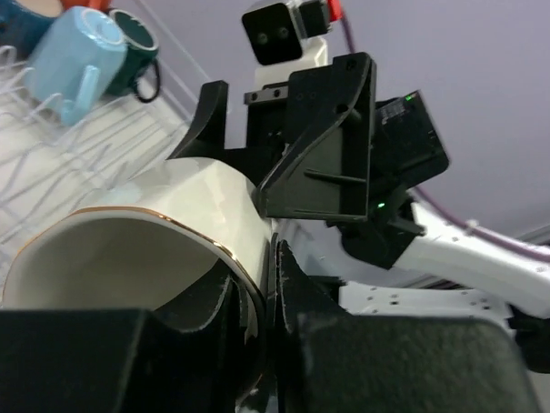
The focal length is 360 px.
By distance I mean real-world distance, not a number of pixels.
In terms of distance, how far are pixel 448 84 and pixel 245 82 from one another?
0.35 meters

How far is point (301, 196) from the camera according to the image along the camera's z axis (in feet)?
0.57

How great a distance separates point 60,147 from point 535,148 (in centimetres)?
72.2

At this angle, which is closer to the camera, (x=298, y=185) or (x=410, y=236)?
(x=298, y=185)

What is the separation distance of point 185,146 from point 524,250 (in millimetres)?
351

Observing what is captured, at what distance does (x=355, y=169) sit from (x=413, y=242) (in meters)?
0.16

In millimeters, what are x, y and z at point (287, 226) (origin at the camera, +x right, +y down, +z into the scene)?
(27, 41, 752)

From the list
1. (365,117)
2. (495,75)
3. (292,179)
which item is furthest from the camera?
(495,75)

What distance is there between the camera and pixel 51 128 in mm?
431

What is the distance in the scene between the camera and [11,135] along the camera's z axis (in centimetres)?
39.1

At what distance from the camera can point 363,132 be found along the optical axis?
0.21 m

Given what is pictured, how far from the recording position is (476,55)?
1.777ft

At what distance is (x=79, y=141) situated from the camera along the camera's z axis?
1.489 feet

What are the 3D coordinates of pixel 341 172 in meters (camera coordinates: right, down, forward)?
(0.039, -0.020, 0.210)

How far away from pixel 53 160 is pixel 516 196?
2.425 ft

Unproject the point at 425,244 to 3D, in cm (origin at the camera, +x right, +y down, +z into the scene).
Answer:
(14.2, 3.6, 33.3)

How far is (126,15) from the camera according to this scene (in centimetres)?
48.2

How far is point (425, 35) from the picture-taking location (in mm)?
546

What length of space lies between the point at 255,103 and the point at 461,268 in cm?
25.7

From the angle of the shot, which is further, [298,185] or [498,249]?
[498,249]

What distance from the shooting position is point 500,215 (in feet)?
2.18

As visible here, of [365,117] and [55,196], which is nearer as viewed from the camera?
[365,117]

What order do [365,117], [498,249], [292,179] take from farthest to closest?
[498,249]
[365,117]
[292,179]
